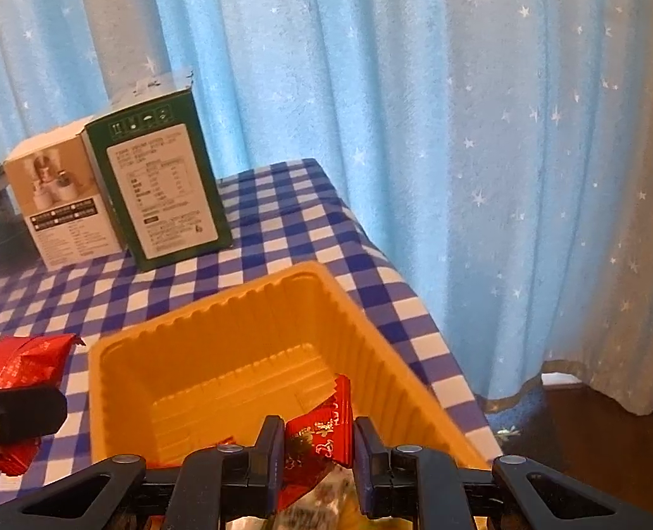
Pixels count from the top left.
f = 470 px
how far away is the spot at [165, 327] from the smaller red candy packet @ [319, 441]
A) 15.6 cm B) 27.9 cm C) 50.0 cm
B
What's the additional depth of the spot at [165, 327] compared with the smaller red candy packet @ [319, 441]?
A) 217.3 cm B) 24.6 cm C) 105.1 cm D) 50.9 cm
B
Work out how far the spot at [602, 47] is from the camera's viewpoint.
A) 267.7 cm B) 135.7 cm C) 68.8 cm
C
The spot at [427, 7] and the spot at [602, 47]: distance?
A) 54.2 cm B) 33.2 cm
B
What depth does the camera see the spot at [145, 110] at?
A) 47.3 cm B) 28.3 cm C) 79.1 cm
A
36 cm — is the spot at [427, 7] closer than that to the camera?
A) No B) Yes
A
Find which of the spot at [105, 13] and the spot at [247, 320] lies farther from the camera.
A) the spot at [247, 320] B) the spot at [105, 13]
B
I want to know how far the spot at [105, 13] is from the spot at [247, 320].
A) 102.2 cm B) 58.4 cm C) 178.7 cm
B
